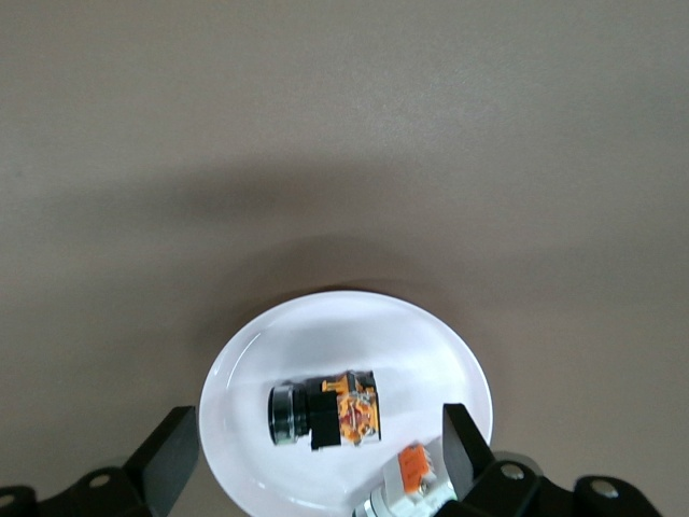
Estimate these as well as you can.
Compute the depth of the spot at pixel x=333, y=42 in camera coordinates. Report lengths in metres. No need to be exact. Leave out the unit.
0.23
what is distance of the switch seen at x=323, y=411 to the camera
Report lengths in metres. No need to be exact. Leave out the unit.
0.25
How far away from the viewer does the plate seen at x=354, y=329 sit (metres)? No need to be exact. Leave out the unit.
0.27
How far from the camera would you say the spot at pixel x=401, y=439 is (metres)? No need to be exact. Leave out the unit.
0.29
What's the depth to the spot at pixel x=75, y=243 (metres)? No need to be exact. Leave out the unit.
0.25
If I'm looking through this camera, how far away is the spot at pixel x=562, y=363 (metres)? No need to be exact. Leave out the unit.
0.28
Tell me the distance from the camera to the spot at pixel x=301, y=276. Report lengths in metres. No need to be exact. Leave out the unit.
0.26
